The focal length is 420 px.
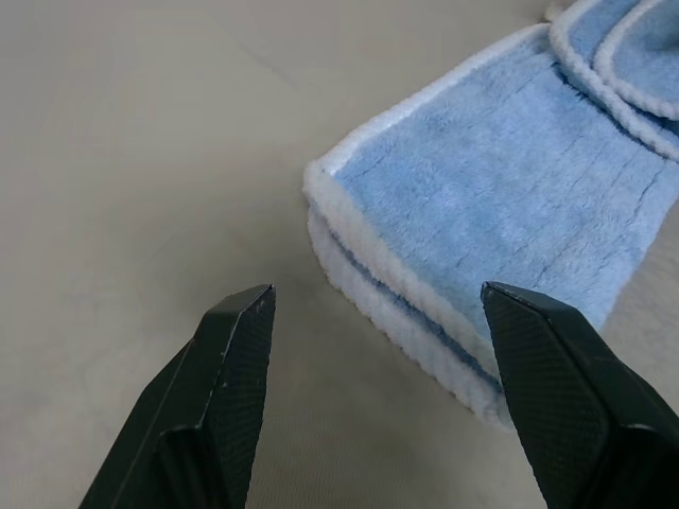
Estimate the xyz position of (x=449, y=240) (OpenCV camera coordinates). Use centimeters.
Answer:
(3.4, -0.5, 12.8)

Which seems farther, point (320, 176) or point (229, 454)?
point (320, 176)

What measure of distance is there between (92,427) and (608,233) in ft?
0.548

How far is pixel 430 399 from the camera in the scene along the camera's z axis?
0.119m

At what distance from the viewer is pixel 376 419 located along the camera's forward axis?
114mm

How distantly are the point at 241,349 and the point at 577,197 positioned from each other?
0.129 metres

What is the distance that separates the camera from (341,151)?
0.138m

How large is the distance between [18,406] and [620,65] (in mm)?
248

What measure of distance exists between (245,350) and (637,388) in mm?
64

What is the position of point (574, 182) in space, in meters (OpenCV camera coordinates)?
(0.086, -0.027, 0.149)

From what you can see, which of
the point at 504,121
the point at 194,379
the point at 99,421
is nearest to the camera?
the point at 194,379

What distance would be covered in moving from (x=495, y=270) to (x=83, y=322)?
0.124 m

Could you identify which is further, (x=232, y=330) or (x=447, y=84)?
(x=447, y=84)

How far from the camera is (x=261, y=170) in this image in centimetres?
16.1

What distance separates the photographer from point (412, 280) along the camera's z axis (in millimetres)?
118

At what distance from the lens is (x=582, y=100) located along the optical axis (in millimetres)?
171

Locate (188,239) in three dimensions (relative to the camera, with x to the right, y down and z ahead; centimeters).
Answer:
(-5.0, -0.6, 14.1)

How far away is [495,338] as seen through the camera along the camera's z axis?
0.095 m

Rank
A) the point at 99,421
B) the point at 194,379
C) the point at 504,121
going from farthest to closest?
the point at 504,121 > the point at 99,421 > the point at 194,379

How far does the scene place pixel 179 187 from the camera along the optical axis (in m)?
0.152

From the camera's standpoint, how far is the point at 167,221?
14.4 cm

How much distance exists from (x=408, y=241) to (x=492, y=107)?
7.4cm

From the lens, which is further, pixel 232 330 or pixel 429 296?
pixel 429 296
